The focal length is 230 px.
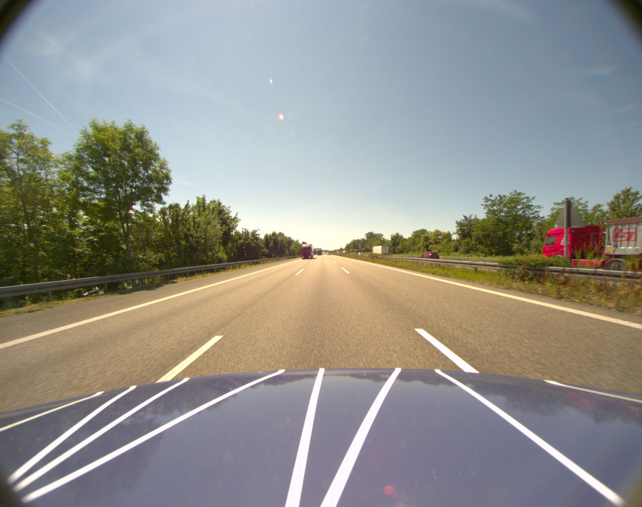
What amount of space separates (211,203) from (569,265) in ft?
107

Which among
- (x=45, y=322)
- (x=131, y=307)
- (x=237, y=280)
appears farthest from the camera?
(x=237, y=280)

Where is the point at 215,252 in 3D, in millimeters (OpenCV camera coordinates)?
(-12175, -392, 25740)

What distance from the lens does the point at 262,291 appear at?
989 cm

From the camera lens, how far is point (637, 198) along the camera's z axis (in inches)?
1233

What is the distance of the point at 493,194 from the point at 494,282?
43697 millimetres

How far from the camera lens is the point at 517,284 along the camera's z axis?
8.81m

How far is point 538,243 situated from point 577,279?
1404 inches

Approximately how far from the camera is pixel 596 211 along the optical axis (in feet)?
92.3

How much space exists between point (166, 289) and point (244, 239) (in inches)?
1106

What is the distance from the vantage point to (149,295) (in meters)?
9.78

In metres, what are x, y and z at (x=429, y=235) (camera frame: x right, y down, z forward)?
(34.35, -6.59, 72.02)

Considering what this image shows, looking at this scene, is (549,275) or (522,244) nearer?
(549,275)

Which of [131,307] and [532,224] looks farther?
[532,224]

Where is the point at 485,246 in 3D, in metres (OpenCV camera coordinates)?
(32.48, -1.90, 44.86)

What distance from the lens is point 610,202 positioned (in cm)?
3283

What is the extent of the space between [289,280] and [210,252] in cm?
1646

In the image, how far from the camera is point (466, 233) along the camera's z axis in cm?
5040

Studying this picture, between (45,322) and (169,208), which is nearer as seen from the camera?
(45,322)

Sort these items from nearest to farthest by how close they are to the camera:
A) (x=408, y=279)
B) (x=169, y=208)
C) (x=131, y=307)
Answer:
(x=131, y=307) → (x=408, y=279) → (x=169, y=208)

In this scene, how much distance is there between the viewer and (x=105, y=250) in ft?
54.6

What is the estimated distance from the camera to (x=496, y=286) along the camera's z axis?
911cm

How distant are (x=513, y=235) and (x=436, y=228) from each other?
26.9 m
